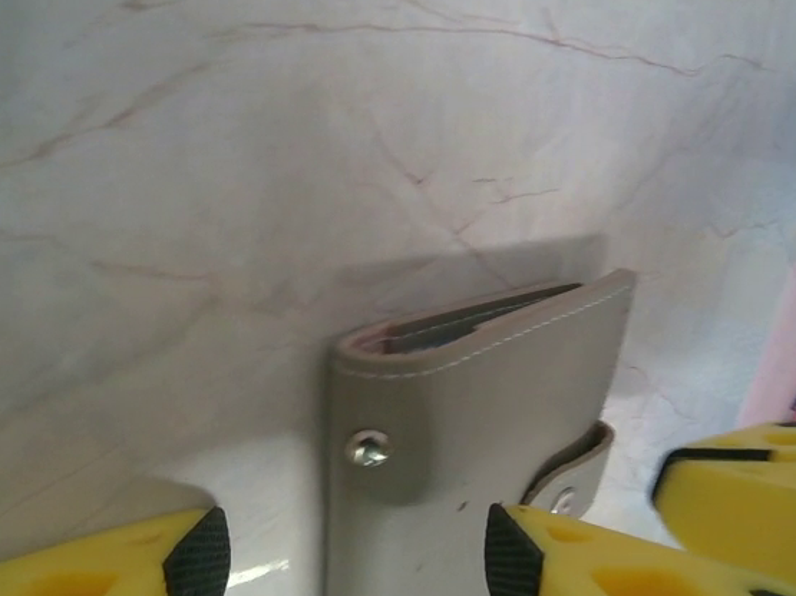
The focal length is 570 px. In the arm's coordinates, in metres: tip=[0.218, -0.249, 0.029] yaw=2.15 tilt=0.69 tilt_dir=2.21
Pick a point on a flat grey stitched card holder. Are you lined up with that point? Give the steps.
Flat grey stitched card holder: pixel (471, 406)
Spot straight below the gripper: (332, 515)
Offset right in the image ≈ 0.023 m
Offset up in the image ≈ 0.017 m
Image right, in the arm's axes = (cos(yaw), sin(yaw)) = (cos(2.15), sin(2.15)) = (-0.547, 0.837)
Image up, in the arm's axes = (-sin(yaw), cos(yaw)) = (-0.837, -0.547)
Move = offset right × image right + offset up × image up = 0.023 × (-0.547, 0.837) + 0.017 × (-0.837, -0.547) = (-0.027, 0.010) m
New position = tip + move = (0.218, -0.249) + (-0.027, 0.010) = (0.191, -0.239) m
Length of the move = √((-0.027)² + 0.010²) = 0.029 m
Lined up (within 0.02 m)? 0.029 ≥ 0.02, so no
